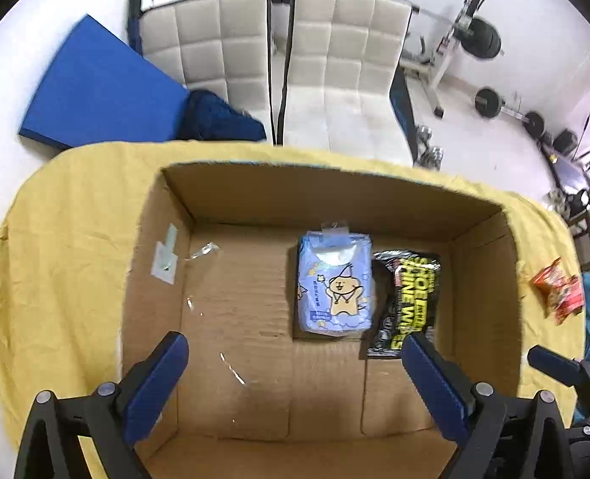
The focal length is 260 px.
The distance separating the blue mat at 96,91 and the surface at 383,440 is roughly 726mm.
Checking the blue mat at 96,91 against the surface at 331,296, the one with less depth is the surface at 331,296.
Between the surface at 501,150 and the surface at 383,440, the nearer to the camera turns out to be the surface at 383,440.
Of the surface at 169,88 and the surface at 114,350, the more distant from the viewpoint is the surface at 169,88.
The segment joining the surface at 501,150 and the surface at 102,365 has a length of 2356mm.
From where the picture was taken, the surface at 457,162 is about 1316mm away.
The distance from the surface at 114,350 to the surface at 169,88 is 634mm.
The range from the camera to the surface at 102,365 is 207mm.
